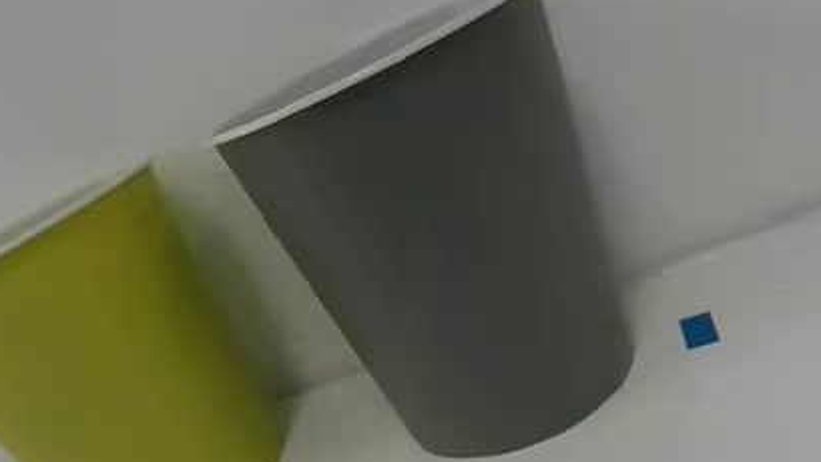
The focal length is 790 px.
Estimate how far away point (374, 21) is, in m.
0.516
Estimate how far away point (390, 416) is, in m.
0.559
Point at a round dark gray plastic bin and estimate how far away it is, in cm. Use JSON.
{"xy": [448, 205], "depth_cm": 37.9}
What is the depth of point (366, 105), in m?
0.349
